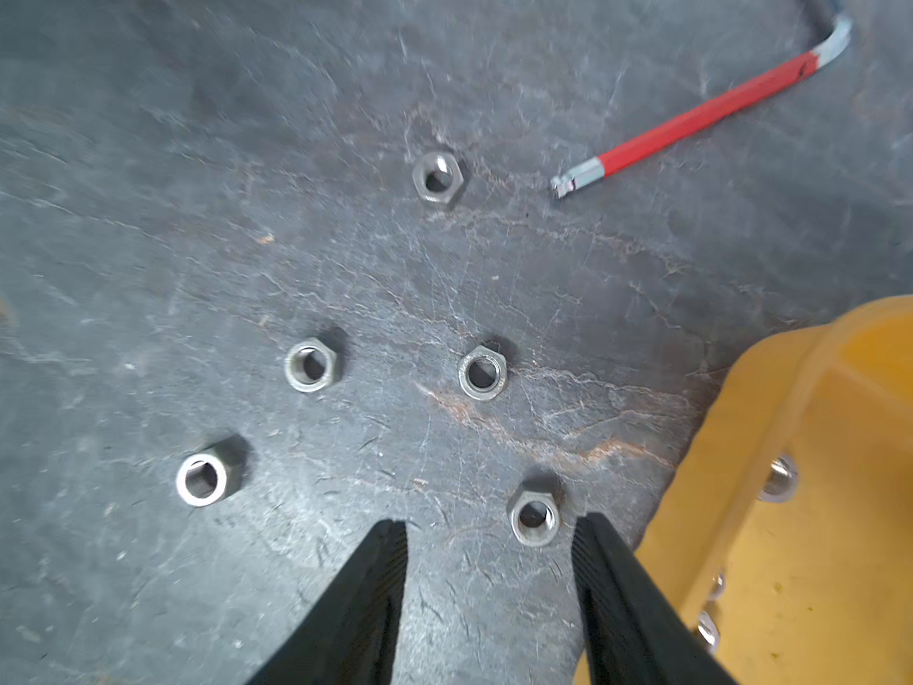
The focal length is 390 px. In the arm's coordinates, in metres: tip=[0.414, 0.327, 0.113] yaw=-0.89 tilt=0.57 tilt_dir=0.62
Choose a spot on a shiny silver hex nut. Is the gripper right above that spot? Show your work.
Shiny silver hex nut: at (439, 179)
Spot straight below the gripper: (485, 461)
Offset right in the image ≈ -0.025 m
Offset up in the image ≈ 0.135 m
Image right, in the arm's axes = (cos(yaw), sin(yaw)) = (cos(-0.89), sin(-0.89)) = (0.629, -0.777)
Image up, in the arm's axes = (-sin(yaw), cos(yaw)) = (0.777, 0.629)
Move = offset right · image right + offset up · image up = -0.025 · (0.629, -0.777) + 0.135 · (0.777, 0.629) = (0.089, 0.104) m
New position = tip + move = (0.414, 0.327) + (0.089, 0.104) = (0.503, 0.431) m
Distance to move = √(0.089² + 0.104²) = 0.137 m
Lined up (within 0.02 m)? 0.137 ≥ 0.02, so no
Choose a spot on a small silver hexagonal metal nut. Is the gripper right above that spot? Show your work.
Small silver hexagonal metal nut: at (312, 364)
Spot straight below the gripper: (485, 461)
Offset right in the image ≈ -0.089 m
Offset up in the image ≈ 0.045 m
Image right, in the arm's axes = (cos(yaw), sin(yaw)) = (cos(-0.89), sin(-0.89)) = (0.629, -0.777)
Image up, in the arm's axes = (-sin(yaw), cos(yaw)) = (0.777, 0.629)
Move = offset right · image right + offset up · image up = -0.089 · (0.629, -0.777) + 0.045 · (0.777, 0.629) = (-0.021, 0.097) m
New position = tip + move = (0.414, 0.327) + (-0.021, 0.097) = (0.393, 0.424) m
Distance to move = √((-0.021)² + 0.097²) = 0.099 m
Lined up (within 0.02 m)? 0.099 ≥ 0.02, so no
